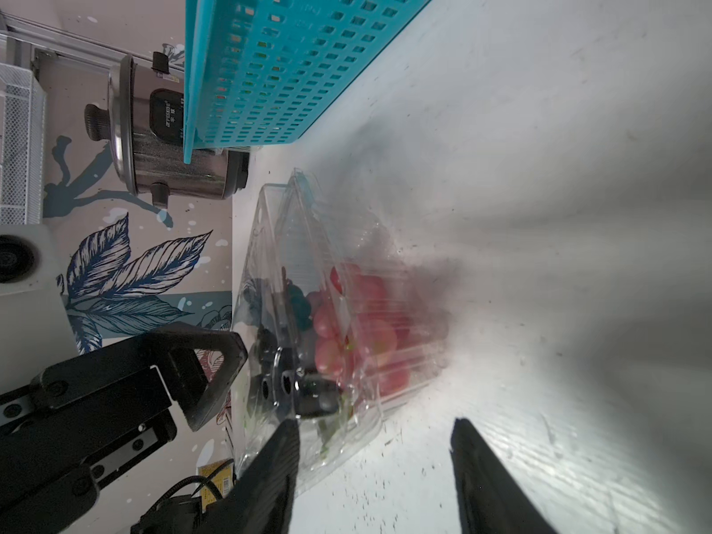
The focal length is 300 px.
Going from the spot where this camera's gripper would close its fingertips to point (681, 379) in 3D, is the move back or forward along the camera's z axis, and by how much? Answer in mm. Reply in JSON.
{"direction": "back", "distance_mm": 20}

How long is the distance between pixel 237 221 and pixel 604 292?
2.184 ft

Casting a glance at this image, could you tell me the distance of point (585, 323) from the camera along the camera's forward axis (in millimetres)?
95

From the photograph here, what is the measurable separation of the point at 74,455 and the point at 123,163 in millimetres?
439

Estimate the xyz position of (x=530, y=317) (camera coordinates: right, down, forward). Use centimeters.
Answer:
(6.7, 1.8, 11.0)

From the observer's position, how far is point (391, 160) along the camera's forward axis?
18.5 cm

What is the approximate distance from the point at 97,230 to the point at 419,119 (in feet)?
2.50

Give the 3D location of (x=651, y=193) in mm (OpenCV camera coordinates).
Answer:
(84, -19, 79)

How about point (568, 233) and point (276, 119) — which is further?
point (276, 119)

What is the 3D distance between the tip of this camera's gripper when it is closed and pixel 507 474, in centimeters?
3.9

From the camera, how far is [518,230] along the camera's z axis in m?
0.11

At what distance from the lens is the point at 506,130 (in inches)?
4.62

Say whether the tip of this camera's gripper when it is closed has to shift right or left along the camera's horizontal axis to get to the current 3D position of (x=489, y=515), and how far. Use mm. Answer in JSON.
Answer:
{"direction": "right", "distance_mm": 23}

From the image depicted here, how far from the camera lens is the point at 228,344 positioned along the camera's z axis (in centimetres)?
17.3

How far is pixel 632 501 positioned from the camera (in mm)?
85

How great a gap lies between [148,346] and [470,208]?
210mm

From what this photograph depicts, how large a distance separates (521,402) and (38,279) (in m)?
0.24

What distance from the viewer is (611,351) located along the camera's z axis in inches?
3.50

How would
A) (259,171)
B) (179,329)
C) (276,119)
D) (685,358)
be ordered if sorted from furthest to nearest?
(259,171) > (276,119) > (179,329) > (685,358)

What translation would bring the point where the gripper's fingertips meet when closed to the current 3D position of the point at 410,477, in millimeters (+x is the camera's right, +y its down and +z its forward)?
(25, 64, 77)

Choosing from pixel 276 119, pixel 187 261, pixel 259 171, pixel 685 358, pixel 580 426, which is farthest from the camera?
pixel 187 261

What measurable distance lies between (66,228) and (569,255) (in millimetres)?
851

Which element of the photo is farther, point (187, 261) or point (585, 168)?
point (187, 261)

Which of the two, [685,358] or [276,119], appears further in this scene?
[276,119]

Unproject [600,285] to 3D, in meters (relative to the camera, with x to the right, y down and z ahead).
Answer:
(0.078, 0.005, 0.090)

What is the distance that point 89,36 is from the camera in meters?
0.62

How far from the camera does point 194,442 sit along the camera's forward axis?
74.4 centimetres
